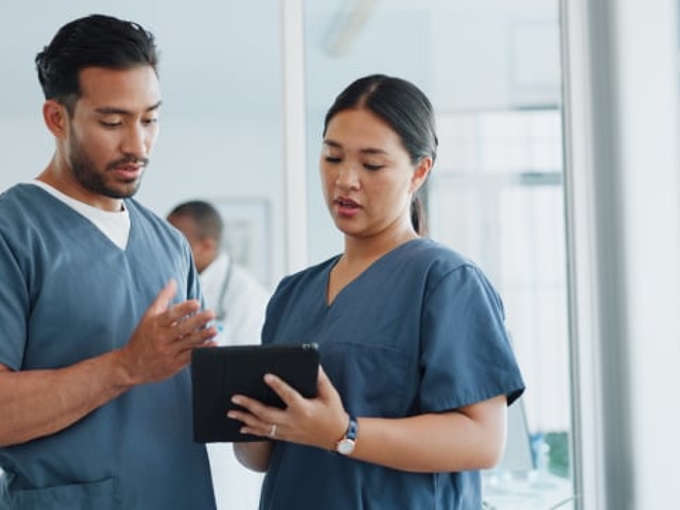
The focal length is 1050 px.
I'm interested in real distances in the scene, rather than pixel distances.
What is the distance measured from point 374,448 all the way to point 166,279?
0.49m

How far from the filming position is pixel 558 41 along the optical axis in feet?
9.63

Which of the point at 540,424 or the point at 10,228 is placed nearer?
the point at 10,228

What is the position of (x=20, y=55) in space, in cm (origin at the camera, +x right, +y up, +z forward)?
(-85, 53, 279)

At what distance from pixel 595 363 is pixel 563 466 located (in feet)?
1.02

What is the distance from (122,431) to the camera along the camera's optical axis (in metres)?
1.53

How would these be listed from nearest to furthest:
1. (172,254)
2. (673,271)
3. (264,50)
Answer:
(172,254)
(673,271)
(264,50)

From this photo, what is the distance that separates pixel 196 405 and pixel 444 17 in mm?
1846

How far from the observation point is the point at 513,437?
2870 millimetres

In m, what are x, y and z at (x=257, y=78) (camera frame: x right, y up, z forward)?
(-0.50, 1.07, 6.39)

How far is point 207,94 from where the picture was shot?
6.70 metres

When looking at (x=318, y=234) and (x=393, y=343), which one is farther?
(x=318, y=234)

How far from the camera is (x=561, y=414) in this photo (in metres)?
2.92

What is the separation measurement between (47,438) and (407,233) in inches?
23.5

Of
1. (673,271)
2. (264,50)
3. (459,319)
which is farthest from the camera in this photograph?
(264,50)

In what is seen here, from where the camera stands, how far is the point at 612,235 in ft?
9.41

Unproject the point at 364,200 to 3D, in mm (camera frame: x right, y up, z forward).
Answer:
(35, 78, 1495)

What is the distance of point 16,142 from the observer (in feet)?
8.94

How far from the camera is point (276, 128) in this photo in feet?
24.3

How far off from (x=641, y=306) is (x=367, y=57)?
3.27 ft

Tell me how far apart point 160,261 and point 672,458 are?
1631 mm

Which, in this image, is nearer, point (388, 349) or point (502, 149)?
point (388, 349)

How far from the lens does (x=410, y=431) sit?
1355 mm
